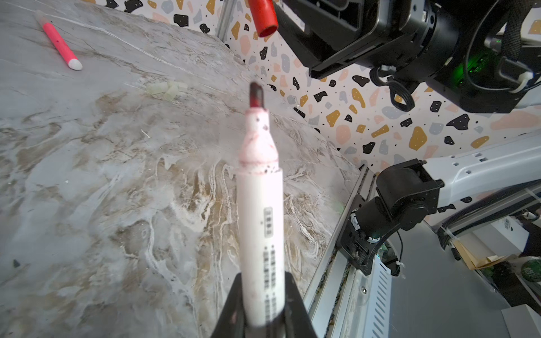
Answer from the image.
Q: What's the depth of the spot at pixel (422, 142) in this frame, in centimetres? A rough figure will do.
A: 56 cm
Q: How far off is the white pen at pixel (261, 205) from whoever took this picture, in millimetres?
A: 60 mm
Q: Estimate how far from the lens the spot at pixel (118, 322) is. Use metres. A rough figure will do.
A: 0.15 m
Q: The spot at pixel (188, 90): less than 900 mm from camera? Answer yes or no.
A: yes
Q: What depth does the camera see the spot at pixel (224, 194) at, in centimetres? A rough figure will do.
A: 28 cm
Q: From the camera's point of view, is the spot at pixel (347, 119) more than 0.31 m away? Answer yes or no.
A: yes
